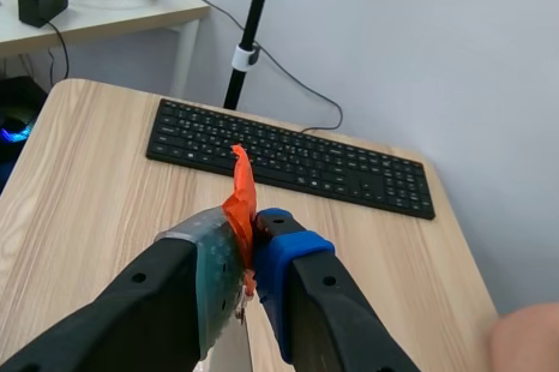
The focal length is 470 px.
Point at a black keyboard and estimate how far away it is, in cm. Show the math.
Pixel: (192, 136)
Edge pixels: (153, 128), (427, 188)
Apparent span = √((427 − 153)² + (188 − 128)²) = 280 px
Real span ≈ 40.7 cm
Depth = focal length × real span / apparent span = 470 × 40.7 / 280 = 68.3 cm
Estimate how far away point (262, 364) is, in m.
0.45
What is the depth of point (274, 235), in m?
0.11
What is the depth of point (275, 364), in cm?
45.4
